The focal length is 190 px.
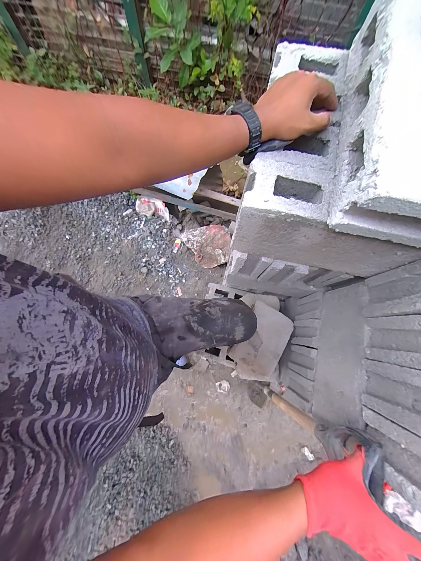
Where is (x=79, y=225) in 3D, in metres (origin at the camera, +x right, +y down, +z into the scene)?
(-1.021, -0.433, 1.465)

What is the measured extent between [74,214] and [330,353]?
5.968ft

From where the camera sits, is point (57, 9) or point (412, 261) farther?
point (57, 9)

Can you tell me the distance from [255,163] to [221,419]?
1456 millimetres

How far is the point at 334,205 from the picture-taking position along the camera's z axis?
0.286 m

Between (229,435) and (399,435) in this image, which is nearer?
(399,435)

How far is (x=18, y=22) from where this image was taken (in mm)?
1118

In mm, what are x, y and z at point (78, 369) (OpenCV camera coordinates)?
(-148, 99, 210)

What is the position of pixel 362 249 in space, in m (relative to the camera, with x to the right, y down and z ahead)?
(0.288, -0.059, 0.357)

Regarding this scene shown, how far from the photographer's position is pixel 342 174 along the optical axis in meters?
0.288

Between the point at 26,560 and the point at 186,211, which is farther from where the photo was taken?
the point at 186,211

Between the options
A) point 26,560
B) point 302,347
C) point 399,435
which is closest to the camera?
point 26,560

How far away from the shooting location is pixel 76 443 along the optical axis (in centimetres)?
23.9

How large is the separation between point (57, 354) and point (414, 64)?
0.537 metres

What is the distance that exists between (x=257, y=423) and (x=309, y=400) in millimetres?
878

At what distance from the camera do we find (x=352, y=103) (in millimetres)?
309

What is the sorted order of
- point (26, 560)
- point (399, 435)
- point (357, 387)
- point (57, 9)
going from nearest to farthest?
point (26, 560)
point (399, 435)
point (357, 387)
point (57, 9)

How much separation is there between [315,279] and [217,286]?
0.565 meters

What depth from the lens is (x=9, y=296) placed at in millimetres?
160

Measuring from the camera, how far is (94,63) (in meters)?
1.277

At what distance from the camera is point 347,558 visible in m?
0.964

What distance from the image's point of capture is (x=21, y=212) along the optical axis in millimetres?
1344

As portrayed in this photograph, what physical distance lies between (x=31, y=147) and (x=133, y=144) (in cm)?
9.6
